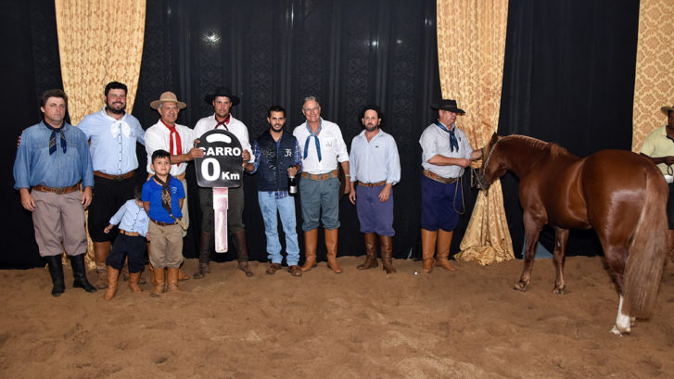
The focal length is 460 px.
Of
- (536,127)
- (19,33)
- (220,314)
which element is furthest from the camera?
(536,127)

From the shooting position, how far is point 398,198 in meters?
5.28

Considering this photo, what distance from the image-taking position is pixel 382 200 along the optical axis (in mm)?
4586

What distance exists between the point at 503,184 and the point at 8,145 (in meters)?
5.35

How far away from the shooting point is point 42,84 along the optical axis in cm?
464

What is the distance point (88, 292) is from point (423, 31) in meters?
4.25

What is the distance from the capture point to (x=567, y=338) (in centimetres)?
316

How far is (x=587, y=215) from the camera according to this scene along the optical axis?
3645 mm

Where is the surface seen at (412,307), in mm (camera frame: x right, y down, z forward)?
(620, 972, 3799)

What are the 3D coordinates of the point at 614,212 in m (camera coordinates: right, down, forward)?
(1.96, 0.16, 3.25)

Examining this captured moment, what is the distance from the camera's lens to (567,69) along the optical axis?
5422 mm

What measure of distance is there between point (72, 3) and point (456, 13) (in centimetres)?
397

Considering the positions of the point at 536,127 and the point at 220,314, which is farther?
the point at 536,127

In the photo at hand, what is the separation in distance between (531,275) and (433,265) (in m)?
0.99

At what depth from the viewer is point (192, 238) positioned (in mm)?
5035

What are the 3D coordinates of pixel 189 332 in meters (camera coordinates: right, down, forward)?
(-1.04, 1.01, 3.24)

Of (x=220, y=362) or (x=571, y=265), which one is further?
(x=571, y=265)

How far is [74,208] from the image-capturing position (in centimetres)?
396

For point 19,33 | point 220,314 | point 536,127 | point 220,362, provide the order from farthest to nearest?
point 536,127 → point 19,33 → point 220,314 → point 220,362

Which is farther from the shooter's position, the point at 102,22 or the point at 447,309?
the point at 102,22

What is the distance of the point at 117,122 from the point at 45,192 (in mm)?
825

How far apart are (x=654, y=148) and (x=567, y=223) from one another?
1.53 metres

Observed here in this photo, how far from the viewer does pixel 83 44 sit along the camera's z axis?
15.1ft
